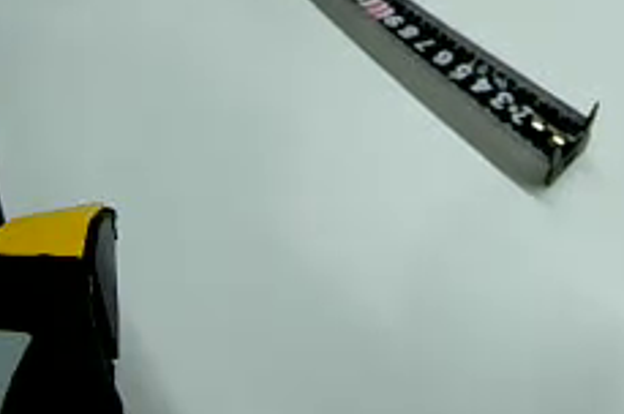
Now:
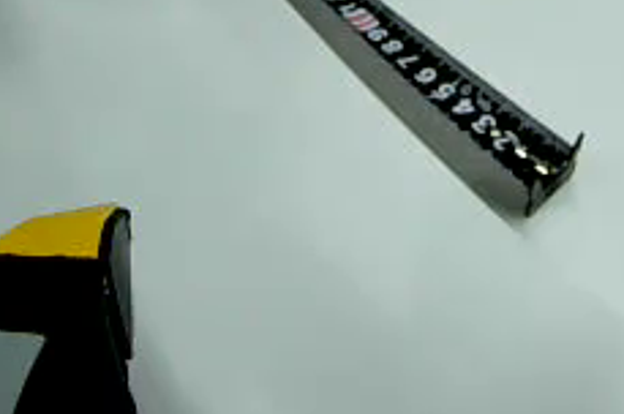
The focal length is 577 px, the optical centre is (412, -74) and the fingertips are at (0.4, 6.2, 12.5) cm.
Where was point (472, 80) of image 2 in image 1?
[488, 60]
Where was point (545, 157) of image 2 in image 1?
[562, 129]
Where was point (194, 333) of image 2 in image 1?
[183, 332]
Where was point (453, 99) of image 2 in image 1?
[471, 78]
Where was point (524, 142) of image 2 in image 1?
[541, 116]
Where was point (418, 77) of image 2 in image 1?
[435, 59]
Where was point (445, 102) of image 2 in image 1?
[463, 81]
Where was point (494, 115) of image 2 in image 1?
[511, 92]
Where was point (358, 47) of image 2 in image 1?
[375, 33]
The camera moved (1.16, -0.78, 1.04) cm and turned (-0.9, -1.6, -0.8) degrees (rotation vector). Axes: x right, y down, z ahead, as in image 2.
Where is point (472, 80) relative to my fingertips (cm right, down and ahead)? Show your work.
Same point in image 1: (488, 60)
Lens distortion: small
Corrected for the turn = (488, 60) rotated by (0.9, 1.6, 0.8) degrees = (502, 52)
Disparity in x = 502 - 472 = 30 px
Pixels from centre = 502 - 412 = 90 px
Depth = (focal length × move right - pixels from centre × move ahead) / disparity = (577 × 1.16 - 90 × 1.04) / 30 = (669.32 - 93.6) / 30 = 575.72 / 30 = 19.2 cm
Right of the camera ≈ 2.0 cm
Down from the camera ≈ 5.3 cm
From the fingertips = (right, down, depth) - fingertips = (2.0, 5.3, 19.2) - (0.4, 6.2, 12.5) = (1.6, -0.9, 6.7) cm
If I closed now, would that point be between the fingertips? no
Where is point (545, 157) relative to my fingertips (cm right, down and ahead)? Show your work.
Same point in image 1: (562, 129)
Lens distortion: too large to triangulate
Estimated depth ≈ 16.9 cm
Right of the camera ≈ 4.2 cm
Down from the camera ≈ 7.3 cm
From the fingertips = (right, down, depth) - fingertips = (4.2, 7.3, 16.9) - (0.4, 6.2, 12.5) = (3.8, 1.1, 4.4) cm
If I closed now, would that point be between the fingertips? no
